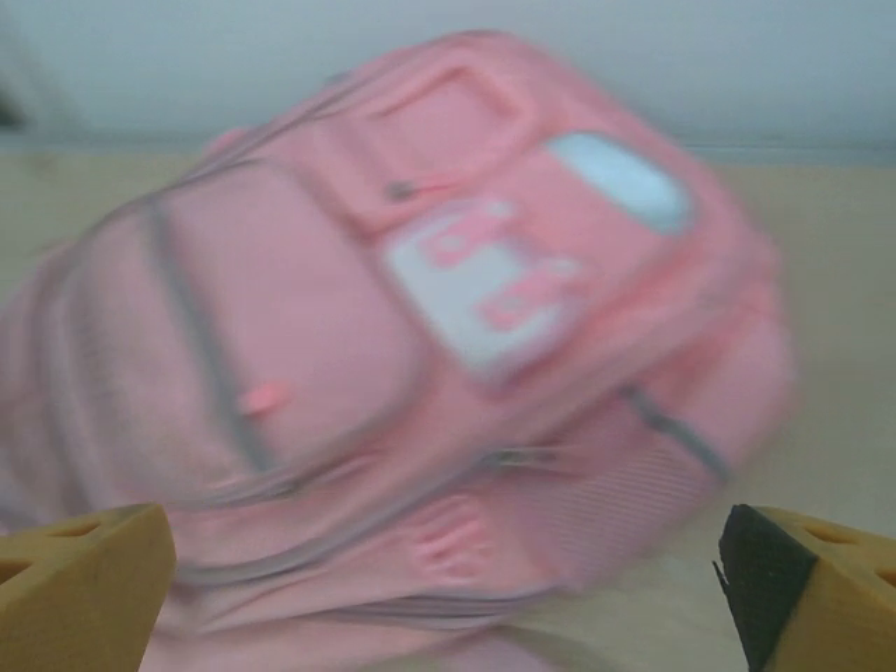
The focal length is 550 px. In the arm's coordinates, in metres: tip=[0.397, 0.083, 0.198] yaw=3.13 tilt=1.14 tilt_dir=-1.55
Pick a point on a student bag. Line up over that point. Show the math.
Student bag: at (420, 350)
Where the gripper would land: (478, 647)
Error right in the picture: about -0.025 m
Error up in the picture: about 0.130 m
Picture right, in the arm's axes = (cos(yaw), sin(yaw)) = (cos(3.13), sin(3.13)) = (-1.000, 0.012)
Picture up, in the arm's axes = (-sin(yaw), cos(yaw)) = (-0.012, -1.000)
Move = error right * picture right + error up * picture up = -0.025 * (-1.000, 0.012) + 0.130 * (-0.012, -1.000) = (0.023, -0.130) m
New position = tip + move = (0.397, 0.083) + (0.023, -0.130) = (0.420, -0.047) m
Length of the move = sqrt(0.023^2 + (-0.130)^2) = 0.132 m
Lined up to begin with (within 0.02 m)? 0.132 >= 0.02, so no
